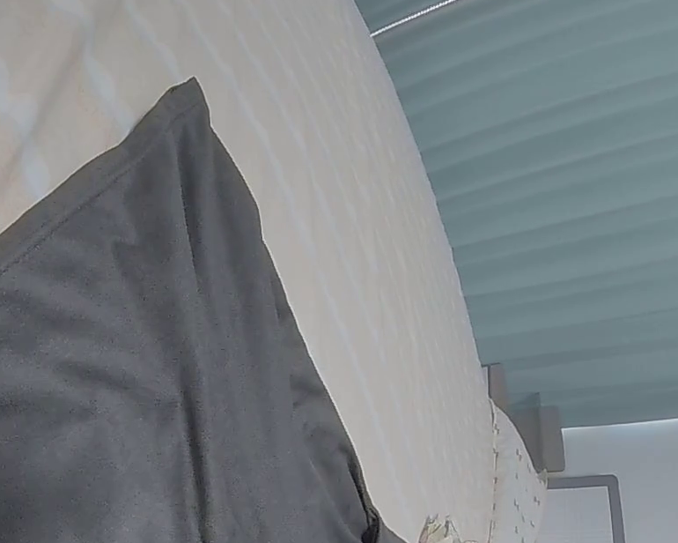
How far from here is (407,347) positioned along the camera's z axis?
2.200 ft

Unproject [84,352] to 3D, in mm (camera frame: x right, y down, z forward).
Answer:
(-105, 32, 170)

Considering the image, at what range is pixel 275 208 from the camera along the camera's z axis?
0.377 meters

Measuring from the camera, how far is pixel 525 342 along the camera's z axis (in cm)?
186.5

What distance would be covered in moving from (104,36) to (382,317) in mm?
440

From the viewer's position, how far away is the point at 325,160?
52.3cm

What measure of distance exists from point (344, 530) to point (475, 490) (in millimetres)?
856

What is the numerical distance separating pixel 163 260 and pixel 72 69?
11.4cm

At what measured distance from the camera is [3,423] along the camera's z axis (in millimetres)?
126

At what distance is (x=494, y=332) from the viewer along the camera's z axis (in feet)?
6.166

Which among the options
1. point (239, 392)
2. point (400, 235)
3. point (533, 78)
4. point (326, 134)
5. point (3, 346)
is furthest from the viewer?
point (533, 78)

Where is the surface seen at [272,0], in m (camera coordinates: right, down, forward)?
(-0.060, -0.337, 0.545)

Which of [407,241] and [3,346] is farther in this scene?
[407,241]

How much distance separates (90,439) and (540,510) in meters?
1.784

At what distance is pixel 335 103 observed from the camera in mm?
638

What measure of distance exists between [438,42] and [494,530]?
1.399 meters

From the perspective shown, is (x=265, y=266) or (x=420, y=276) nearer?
(x=265, y=266)

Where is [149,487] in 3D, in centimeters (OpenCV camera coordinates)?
(-8.2, 9.9, 18.2)

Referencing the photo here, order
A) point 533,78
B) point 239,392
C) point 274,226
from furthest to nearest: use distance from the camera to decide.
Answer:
1. point 533,78
2. point 274,226
3. point 239,392

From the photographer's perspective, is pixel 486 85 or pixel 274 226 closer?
pixel 274 226

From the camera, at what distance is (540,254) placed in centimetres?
168.7

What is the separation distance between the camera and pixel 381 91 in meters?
1.012

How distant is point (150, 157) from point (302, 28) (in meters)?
0.471
